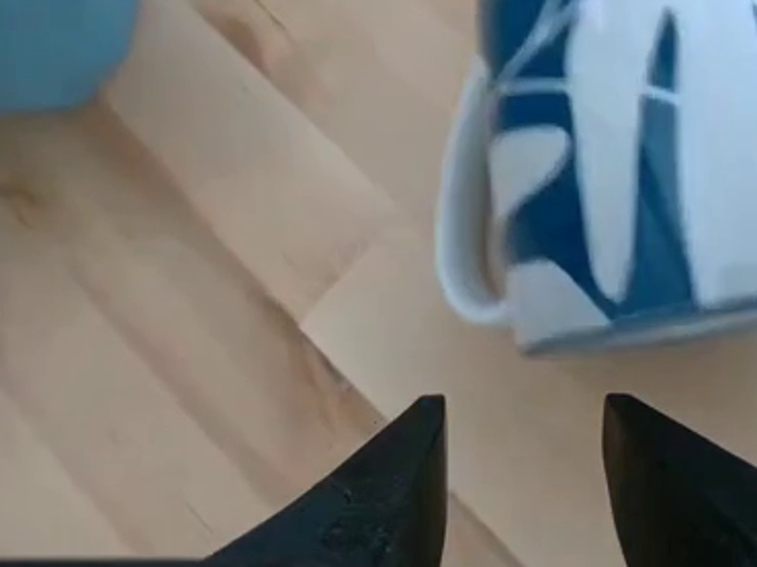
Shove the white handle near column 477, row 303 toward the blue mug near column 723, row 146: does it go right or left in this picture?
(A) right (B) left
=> (A) right
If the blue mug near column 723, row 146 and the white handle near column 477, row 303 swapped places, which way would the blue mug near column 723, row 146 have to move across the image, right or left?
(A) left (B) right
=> (A) left
